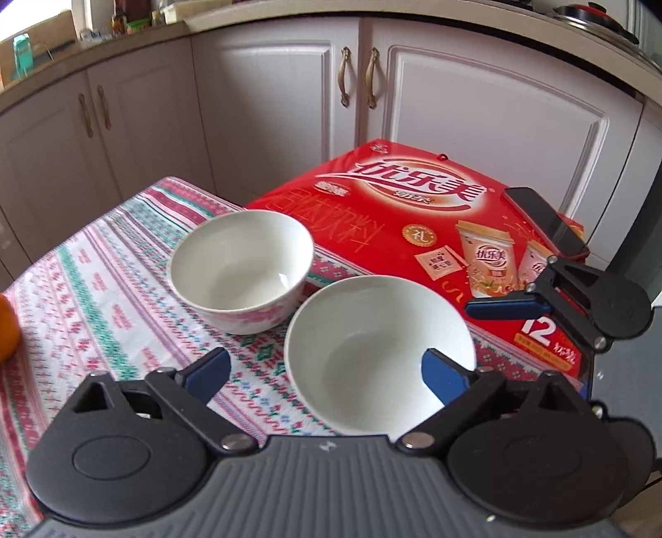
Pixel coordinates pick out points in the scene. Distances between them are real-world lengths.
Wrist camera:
distance between the point at <257, 325> and the point at <89, 119>: 89 cm
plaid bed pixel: no plaid bed in this image
the point at <156, 403> z distance from camera: 8 cm
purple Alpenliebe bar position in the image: not in this picture
closest between the point at <137, 214> and the patterned tablecloth at <103, 289>: the patterned tablecloth at <103, 289>
the red box at <435, 231> depth value: 34 cm
